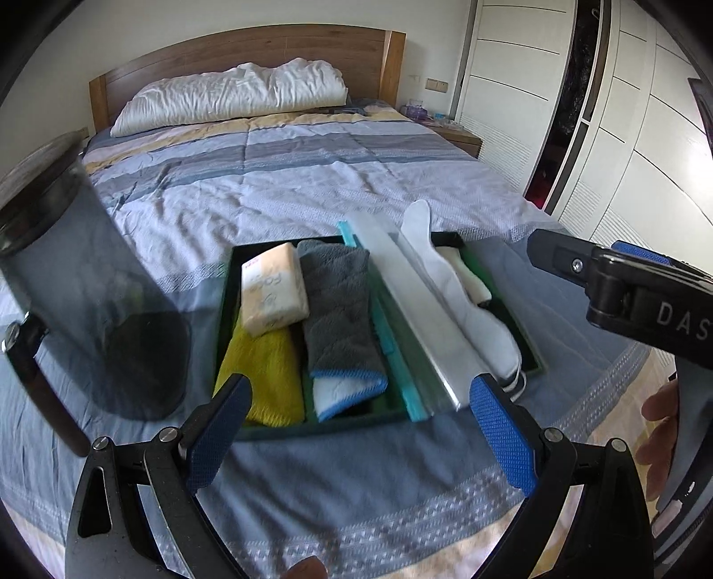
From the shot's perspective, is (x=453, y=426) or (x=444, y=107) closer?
(x=453, y=426)

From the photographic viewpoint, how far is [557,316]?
0.308 m

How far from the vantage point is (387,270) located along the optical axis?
275 millimetres

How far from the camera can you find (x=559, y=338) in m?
0.284

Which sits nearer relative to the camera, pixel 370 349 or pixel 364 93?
pixel 370 349

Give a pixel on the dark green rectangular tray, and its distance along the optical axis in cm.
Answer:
(530, 351), 23.8 cm

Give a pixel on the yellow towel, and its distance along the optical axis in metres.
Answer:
(263, 374), 0.203 metres

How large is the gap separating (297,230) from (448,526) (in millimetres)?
383

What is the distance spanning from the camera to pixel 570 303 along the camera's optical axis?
1.082ft

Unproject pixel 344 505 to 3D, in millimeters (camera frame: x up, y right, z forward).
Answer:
(-155, -10, 166)

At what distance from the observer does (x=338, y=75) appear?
2.956ft

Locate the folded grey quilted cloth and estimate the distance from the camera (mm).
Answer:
[338, 307], 225 mm

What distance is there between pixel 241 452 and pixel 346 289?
0.166 m

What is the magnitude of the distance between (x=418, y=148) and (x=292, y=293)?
2.292ft

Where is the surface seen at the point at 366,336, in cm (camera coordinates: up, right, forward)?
(-2.8, 0.8, 21.8)

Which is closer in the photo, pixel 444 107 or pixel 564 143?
pixel 564 143

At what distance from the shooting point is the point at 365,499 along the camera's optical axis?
0.561ft

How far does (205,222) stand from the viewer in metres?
0.373

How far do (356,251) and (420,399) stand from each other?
148 millimetres

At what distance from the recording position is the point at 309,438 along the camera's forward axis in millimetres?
201
